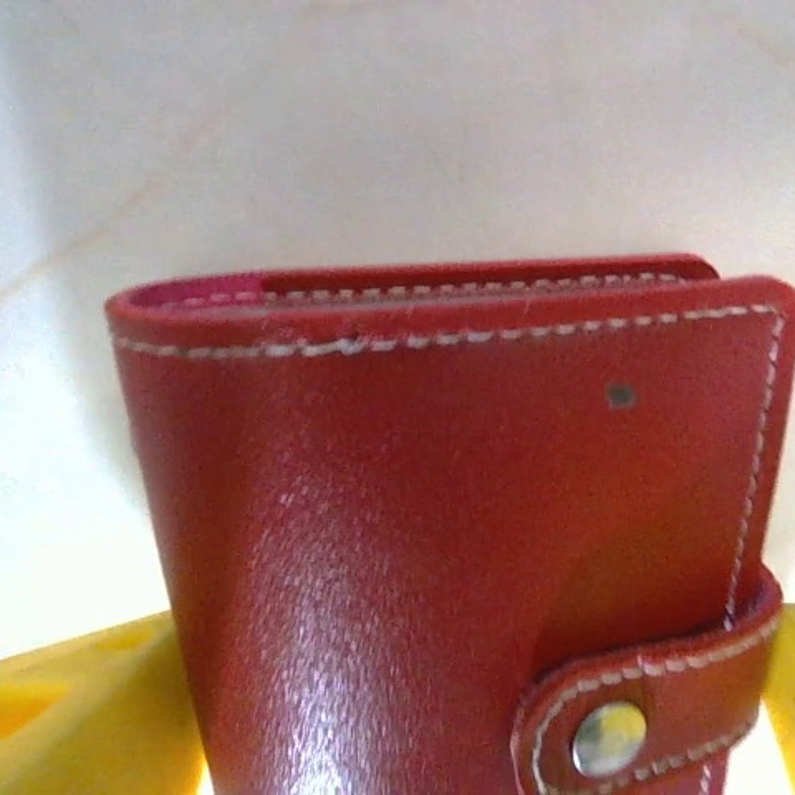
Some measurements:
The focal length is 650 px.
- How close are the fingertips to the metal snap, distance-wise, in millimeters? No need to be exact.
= 24
